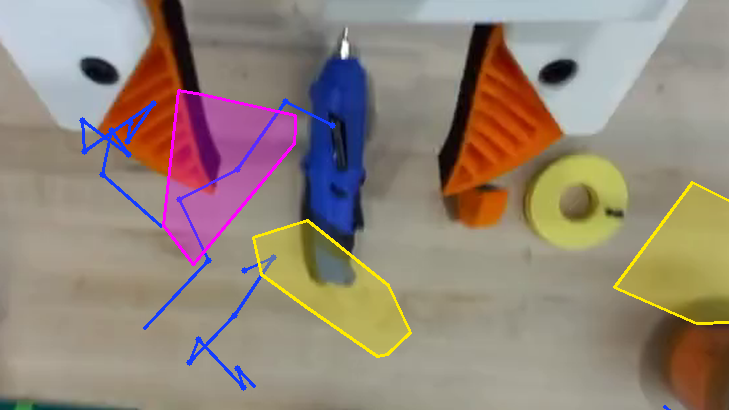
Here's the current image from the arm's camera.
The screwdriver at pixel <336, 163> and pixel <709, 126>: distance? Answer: 35.2 cm.
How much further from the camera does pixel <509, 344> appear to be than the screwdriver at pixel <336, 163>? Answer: 8.5 cm.
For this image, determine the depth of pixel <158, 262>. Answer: 46.5 cm.
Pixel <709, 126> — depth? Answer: 46.8 cm.
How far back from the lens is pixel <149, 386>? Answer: 48.9 cm.
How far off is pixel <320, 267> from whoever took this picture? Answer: 43.5 cm.
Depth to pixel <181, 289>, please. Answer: 47.1 cm.
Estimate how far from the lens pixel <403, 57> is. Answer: 44.4 cm.
